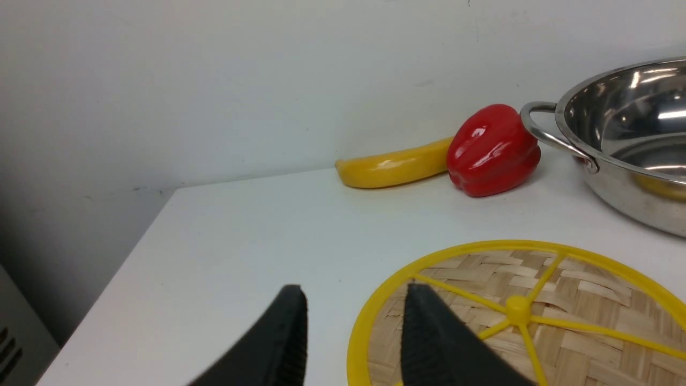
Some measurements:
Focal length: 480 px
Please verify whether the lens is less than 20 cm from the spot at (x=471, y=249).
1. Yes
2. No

2.

